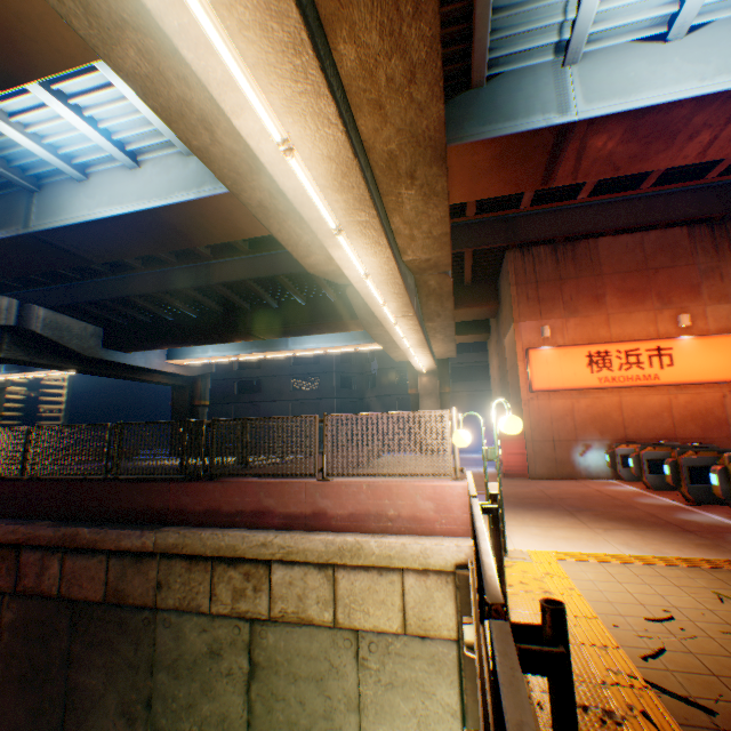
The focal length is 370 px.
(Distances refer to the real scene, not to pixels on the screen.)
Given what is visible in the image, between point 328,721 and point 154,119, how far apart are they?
40.4 ft

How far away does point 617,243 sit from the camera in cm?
1370

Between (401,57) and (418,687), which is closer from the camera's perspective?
(401,57)

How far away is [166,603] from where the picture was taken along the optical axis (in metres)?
6.99

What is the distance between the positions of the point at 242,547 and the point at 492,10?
10.7 metres

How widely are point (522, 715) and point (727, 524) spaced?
8611mm

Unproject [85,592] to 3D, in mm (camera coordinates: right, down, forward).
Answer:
(-5727, 4631, 7465)

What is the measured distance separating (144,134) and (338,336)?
17219mm

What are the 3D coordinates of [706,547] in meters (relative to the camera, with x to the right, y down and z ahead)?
(5.08, 2.71, 5.45)

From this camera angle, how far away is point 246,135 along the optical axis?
5.39 m

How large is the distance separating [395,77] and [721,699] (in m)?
7.23

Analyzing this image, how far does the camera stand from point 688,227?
13195 millimetres

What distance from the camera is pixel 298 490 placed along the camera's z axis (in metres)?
6.92

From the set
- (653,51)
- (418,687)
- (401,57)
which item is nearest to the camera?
(401,57)

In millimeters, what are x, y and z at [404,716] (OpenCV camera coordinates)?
(618, 5510, 5734)

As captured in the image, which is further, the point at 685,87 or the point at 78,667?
the point at 78,667

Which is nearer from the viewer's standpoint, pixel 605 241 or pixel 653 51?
pixel 653 51

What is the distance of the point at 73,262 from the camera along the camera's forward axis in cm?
1221

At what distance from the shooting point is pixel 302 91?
473cm

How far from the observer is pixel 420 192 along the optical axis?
7789 mm

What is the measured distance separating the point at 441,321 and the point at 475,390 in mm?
22353

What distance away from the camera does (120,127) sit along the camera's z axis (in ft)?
29.1

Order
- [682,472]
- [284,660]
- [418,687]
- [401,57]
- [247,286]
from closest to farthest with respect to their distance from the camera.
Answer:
1. [401,57]
2. [418,687]
3. [284,660]
4. [682,472]
5. [247,286]
